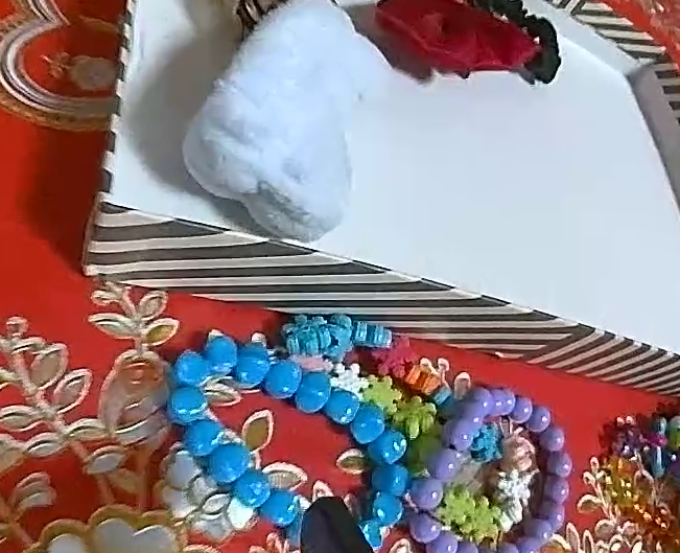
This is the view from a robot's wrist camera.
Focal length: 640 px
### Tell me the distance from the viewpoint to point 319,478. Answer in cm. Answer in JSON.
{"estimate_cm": 17.0}

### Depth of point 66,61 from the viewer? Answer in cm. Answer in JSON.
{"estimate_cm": 19.3}

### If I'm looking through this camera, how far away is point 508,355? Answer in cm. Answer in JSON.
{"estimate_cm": 21.7}

